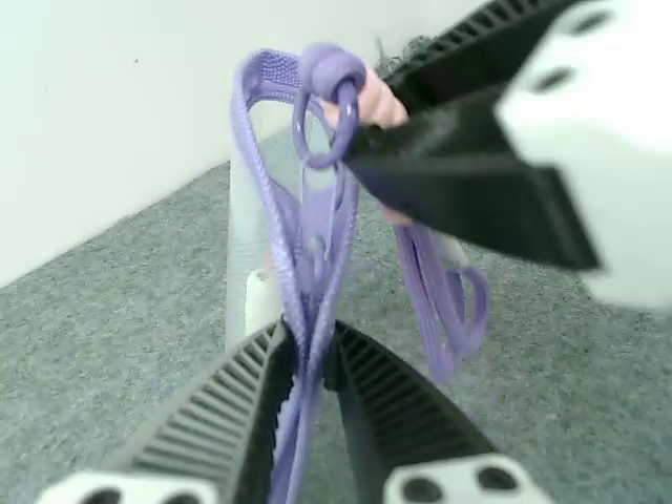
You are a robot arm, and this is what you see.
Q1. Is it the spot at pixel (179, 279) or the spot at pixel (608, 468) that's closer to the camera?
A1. spot at pixel (608, 468)

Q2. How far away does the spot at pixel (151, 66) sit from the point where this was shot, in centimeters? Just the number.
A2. 42.5

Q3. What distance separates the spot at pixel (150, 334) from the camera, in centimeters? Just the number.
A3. 35.4

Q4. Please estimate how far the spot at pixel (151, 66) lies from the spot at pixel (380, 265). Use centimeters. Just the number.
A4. 27.0

